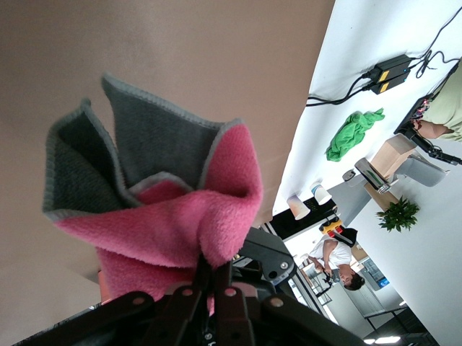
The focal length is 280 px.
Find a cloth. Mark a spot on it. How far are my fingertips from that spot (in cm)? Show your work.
Where the fingertips would meet: at (215, 281), depth ≈ 16.4 cm
Cloth: at (157, 192), depth ≈ 18.3 cm
Forward = object depth − fingertip depth = 18.3 − 16.4 = 1.9 cm
Right of the fingertips ≈ -3.9 cm
Down from the fingertips ≈ -5.1 cm
Distance = √(forward² + right² + down²) = √(1.9² + (-3.9)² + (-5.1)²) = 6.7 cm
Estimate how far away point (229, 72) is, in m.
0.517
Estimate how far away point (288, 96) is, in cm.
65.6
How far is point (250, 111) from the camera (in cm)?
63.2
